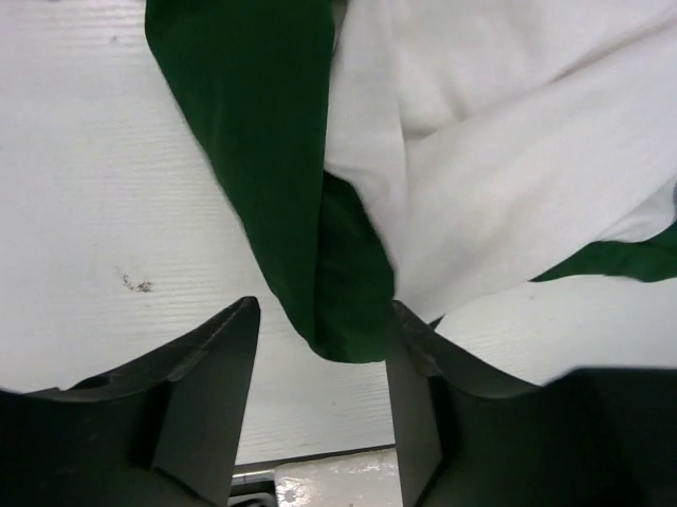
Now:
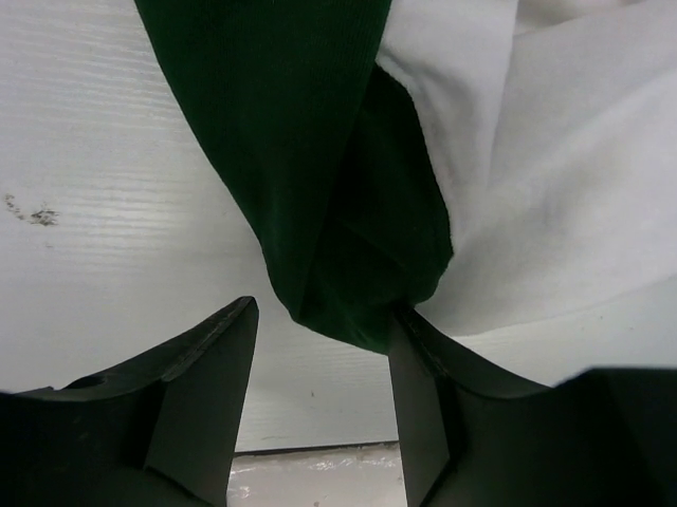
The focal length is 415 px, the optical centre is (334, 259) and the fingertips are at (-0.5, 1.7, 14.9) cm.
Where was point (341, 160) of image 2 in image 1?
[320, 228]
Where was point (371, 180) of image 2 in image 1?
[340, 237]
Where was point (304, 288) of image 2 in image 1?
[313, 323]
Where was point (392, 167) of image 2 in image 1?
[351, 228]
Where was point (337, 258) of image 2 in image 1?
[329, 290]
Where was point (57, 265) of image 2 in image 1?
[152, 318]
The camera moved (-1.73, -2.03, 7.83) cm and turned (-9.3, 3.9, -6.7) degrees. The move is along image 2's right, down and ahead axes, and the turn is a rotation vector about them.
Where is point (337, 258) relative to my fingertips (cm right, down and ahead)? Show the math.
In image 1: (329, 290)
Lens distortion: small
Corrected for the turn = (329, 290) rotated by (9.3, -3.9, 6.7) degrees = (301, 220)
Shift in y = 220 − 258 = -38 px
Pixels from centre = 220 − 259 = -39 px
Depth = (focal length × move down − pixels from centre × move ahead) / shift = (415 × (-2.03) − (-39) × 7.83) / (-38) = (-842.45 − (-305.37)) / (-38) = -537.08 / (-38) = 14.1 cm
Right of the camera = (x − centre x) × depth / focal length = (337 − 334) × 14.1 / 415 = 0.1 cm
Down from the camera = (y − centre y) × depth / focal length = (258 − 259) × 14.1 / 415 = 0.0 cm
From the fingertips = (right, down, depth) − fingertips = (0.1, 0.0, 14.1) − (-0.5, 1.7, 14.9) = (0.6, -1.7, -0.8) cm
Is that point where the fingertips would close? maybe
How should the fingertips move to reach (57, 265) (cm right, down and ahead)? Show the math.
In image 1: (152, 318)
Lens distortion: small
Corrected for the turn = (152, 318) rotated by (9.3, -3.9, 6.7) degrees = (117, 227)
Shift in x = 117 − 57 = 60 px
Pixels from centre = 117 − 334 = -217 px
Depth = (focal length × move right − pixels from centre × move ahead) / shift = (415 × (-1.73) − (-217) × 7.83) / 60 = (-717.95 − (-1699.11)) / 60 = 981.16 / 60 = 16.4 cm
Right of the camera ≈ -11.1 cm
Down from the camera ≈ 0.2 cm
From the fingertips = (right, down, depth) − fingertips = (-11.1, 0.2, 16.4) − (-0.5, 1.7, 14.9) = (-10.6, -1.5, 1.5) cm
Is that point where the fingertips would close? no
